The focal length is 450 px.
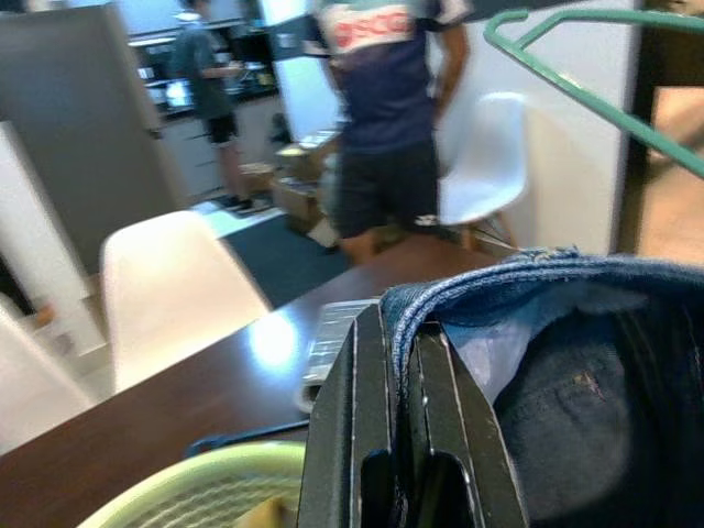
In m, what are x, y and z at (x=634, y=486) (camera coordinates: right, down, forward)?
(0.083, 0.067, 0.133)

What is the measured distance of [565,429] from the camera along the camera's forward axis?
13.4cm

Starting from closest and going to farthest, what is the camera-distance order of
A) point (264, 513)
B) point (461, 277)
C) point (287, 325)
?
point (461, 277) < point (264, 513) < point (287, 325)

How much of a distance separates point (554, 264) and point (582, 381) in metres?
0.053

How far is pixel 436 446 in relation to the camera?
0.065 metres

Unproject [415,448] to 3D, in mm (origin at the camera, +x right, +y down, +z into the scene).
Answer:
(9, 28, 68)

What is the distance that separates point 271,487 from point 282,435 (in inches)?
5.93

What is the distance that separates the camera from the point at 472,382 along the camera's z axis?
0.248 feet

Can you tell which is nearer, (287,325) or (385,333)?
(385,333)

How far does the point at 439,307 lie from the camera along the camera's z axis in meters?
0.092

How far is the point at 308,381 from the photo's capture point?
56.1 cm

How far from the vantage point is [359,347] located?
8.2 cm

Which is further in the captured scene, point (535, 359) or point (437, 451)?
point (535, 359)

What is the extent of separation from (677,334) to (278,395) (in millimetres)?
486

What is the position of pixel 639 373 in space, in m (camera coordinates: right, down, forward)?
(0.086, 0.034, 0.134)

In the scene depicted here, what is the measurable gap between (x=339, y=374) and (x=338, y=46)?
3.917 ft

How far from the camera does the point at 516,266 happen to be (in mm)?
100

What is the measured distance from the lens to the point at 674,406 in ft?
0.437

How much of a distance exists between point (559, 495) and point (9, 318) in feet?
3.383

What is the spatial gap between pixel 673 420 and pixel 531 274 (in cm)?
7.8

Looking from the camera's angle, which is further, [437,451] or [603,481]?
[603,481]

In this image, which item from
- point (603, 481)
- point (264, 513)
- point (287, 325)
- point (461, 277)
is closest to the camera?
point (461, 277)

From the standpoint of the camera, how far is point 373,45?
1095 mm
